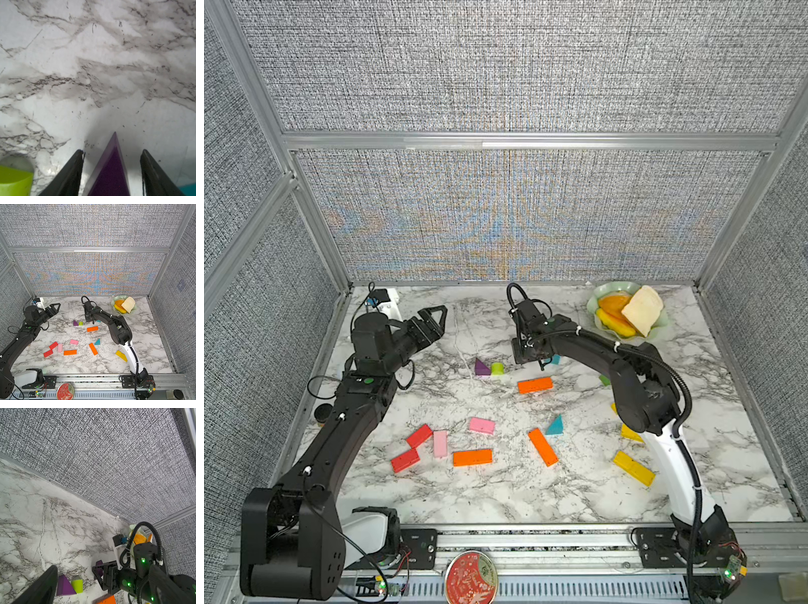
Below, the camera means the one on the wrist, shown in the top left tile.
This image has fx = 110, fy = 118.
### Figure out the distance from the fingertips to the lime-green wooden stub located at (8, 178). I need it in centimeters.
8.9 cm

